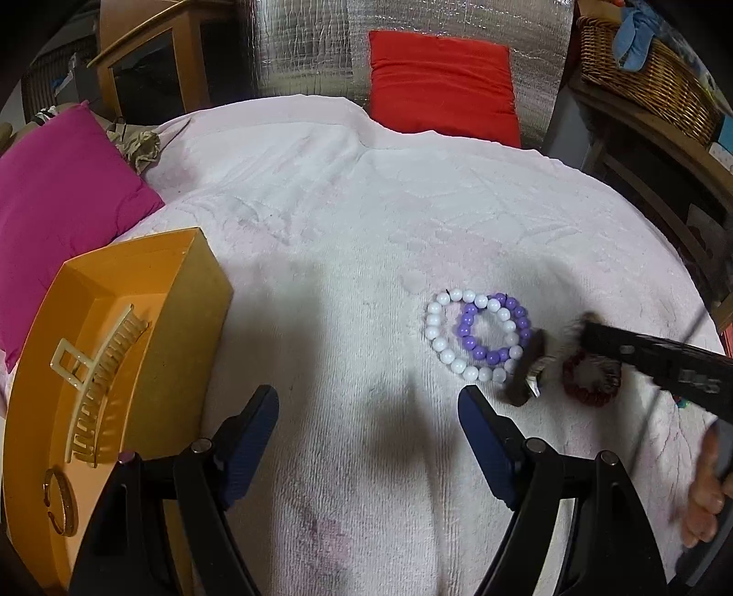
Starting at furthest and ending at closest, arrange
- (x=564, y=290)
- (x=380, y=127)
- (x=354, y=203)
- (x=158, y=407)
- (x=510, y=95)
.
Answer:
1. (x=510, y=95)
2. (x=380, y=127)
3. (x=354, y=203)
4. (x=564, y=290)
5. (x=158, y=407)

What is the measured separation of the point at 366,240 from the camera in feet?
0.756

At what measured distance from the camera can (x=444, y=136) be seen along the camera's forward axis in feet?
1.508

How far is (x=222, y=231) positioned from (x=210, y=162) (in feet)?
0.848

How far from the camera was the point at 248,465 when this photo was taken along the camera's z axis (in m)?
0.077

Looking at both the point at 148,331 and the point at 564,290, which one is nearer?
the point at 148,331

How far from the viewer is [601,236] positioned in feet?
0.868

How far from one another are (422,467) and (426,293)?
0.116m

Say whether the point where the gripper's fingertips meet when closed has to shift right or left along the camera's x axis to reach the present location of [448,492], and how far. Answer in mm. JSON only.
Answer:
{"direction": "right", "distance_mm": 44}

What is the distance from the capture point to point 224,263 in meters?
0.217

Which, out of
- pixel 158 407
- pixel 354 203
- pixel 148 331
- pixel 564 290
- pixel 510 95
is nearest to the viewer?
pixel 158 407

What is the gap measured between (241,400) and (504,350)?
167 millimetres

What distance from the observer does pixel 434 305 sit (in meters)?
0.188

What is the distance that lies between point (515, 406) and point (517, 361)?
3.0 centimetres

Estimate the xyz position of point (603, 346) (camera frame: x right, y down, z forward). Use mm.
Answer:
(138, 19, 119)

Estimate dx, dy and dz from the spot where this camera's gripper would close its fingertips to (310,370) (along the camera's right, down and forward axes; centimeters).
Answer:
(-3.3, -0.1, 3.4)

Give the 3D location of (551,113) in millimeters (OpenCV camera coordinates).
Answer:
(611, -659, 592)

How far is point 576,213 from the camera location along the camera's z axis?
0.963ft

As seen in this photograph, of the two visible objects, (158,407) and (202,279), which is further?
(202,279)

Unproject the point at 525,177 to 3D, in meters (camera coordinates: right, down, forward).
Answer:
(0.250, -0.214, 0.350)

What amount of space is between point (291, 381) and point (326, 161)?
0.315 metres

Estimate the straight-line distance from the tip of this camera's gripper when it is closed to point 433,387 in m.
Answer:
0.048

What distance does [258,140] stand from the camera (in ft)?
1.209

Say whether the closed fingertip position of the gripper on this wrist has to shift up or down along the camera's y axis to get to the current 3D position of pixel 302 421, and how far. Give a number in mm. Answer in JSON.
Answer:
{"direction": "down", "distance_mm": 25}

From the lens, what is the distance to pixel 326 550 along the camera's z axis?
10.2cm

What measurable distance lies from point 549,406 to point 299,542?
0.164 meters
